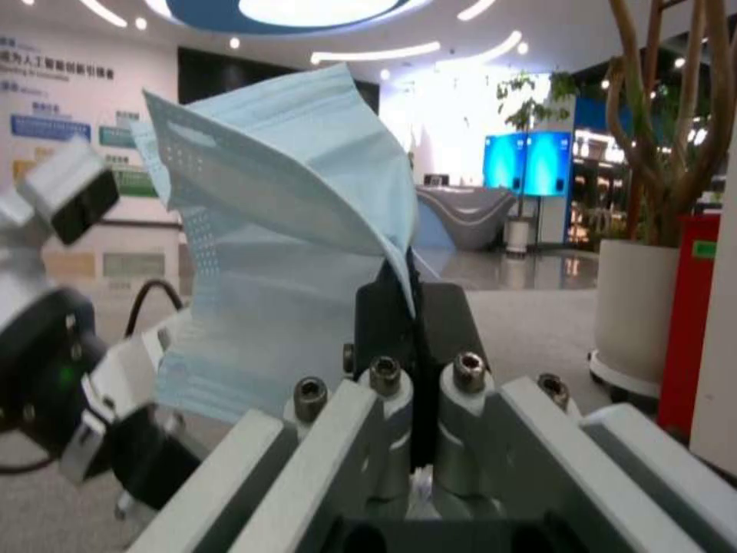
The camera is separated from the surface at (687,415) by 118.3 centimetres.
